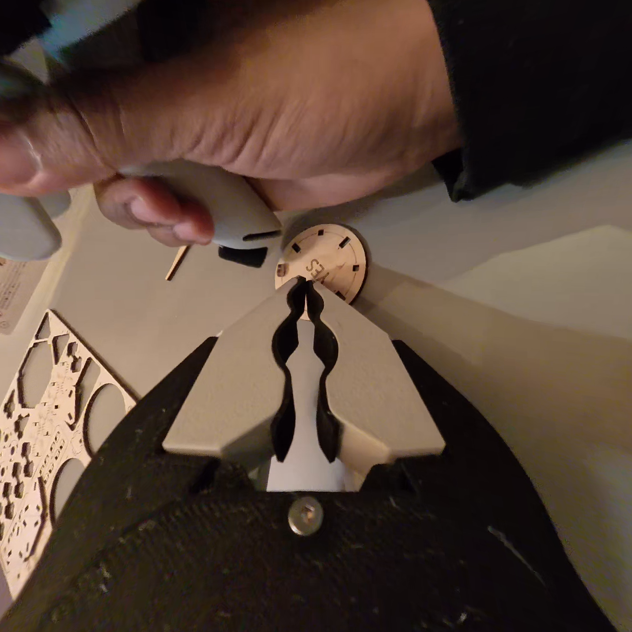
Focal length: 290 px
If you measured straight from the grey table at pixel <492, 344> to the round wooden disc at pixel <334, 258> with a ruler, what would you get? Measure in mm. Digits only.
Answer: 81
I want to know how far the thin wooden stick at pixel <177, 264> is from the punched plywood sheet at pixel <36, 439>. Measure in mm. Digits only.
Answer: 199
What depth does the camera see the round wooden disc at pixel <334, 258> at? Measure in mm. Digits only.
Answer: 154
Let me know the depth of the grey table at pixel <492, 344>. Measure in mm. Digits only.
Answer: 116
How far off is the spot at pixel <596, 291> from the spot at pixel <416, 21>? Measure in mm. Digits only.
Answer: 103
